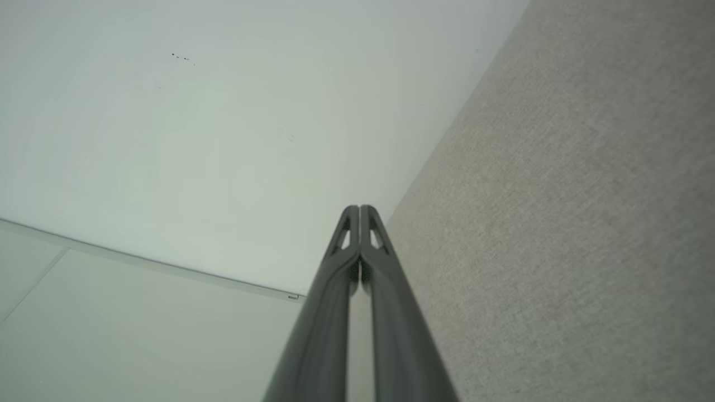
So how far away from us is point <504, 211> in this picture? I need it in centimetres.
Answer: 22.7
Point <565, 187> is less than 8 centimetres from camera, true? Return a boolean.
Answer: False
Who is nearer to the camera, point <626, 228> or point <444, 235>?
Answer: point <626, 228>
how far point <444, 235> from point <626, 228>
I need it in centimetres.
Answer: 16.9
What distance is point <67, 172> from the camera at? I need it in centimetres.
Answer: 71.5
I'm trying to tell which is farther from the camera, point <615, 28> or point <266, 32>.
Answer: point <266, 32>
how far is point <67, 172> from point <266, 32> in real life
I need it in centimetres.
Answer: 69.7
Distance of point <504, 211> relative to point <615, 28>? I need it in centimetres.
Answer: 14.7
